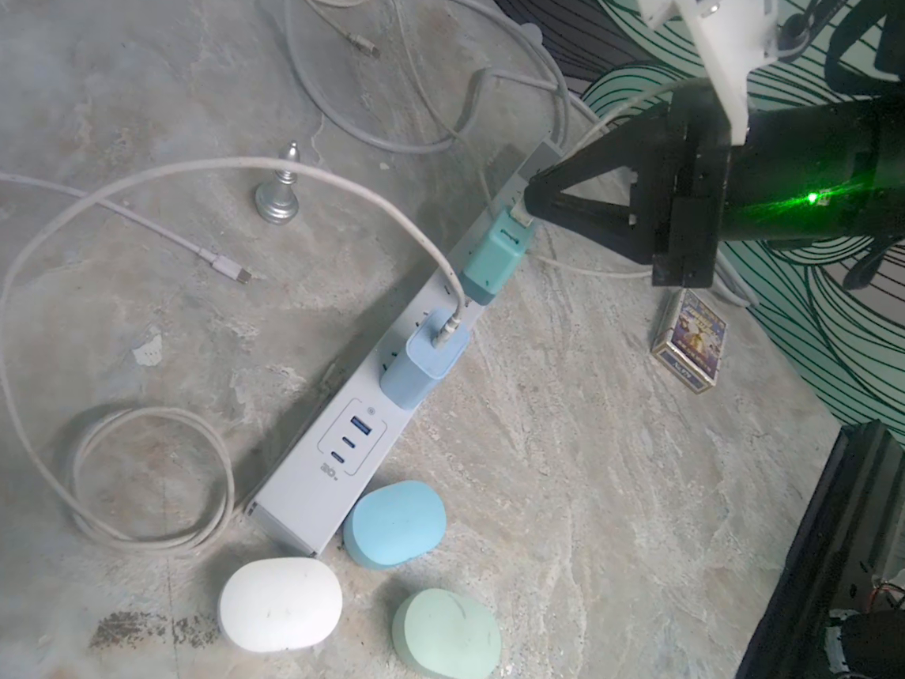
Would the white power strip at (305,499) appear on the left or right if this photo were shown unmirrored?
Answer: left
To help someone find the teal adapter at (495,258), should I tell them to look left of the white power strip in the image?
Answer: no
